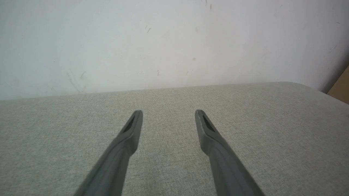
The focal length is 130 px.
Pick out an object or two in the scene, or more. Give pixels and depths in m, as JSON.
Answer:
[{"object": "white wall", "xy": [163, 41], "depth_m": 0.403}]

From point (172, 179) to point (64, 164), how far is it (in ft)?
0.393

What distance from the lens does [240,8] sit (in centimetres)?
41.1

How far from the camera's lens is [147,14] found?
356 mm

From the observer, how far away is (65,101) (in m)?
0.266

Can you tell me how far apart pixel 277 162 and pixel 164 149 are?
14.1 centimetres

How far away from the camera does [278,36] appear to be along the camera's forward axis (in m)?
0.508

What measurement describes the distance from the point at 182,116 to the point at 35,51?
0.409m

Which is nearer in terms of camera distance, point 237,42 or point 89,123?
point 89,123

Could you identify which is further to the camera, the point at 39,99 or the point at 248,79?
the point at 248,79

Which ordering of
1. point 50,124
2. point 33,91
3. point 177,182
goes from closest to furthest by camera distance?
1. point 177,182
2. point 50,124
3. point 33,91

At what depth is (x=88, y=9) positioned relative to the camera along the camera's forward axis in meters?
0.315

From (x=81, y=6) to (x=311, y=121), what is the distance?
550 millimetres

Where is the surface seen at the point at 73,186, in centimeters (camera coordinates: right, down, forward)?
(-9.7, 9.0, 12.7)

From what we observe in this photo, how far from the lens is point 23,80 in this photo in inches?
13.91

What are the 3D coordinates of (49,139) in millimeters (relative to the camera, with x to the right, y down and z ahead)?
(-166, 61, 174)

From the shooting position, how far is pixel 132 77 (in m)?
0.438

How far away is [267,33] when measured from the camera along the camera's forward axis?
0.488 meters
